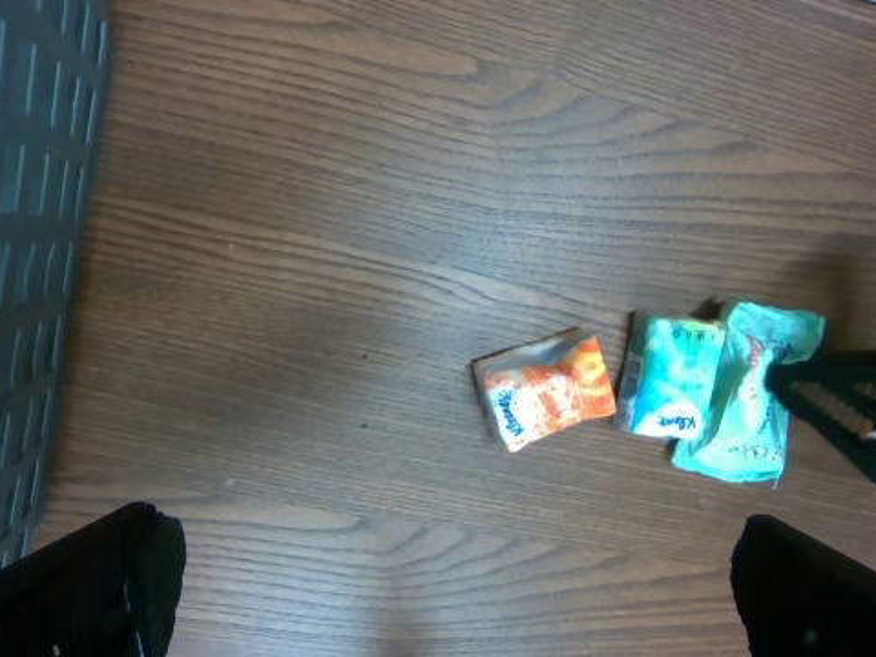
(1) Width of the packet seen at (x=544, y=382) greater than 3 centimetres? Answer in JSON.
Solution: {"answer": true}
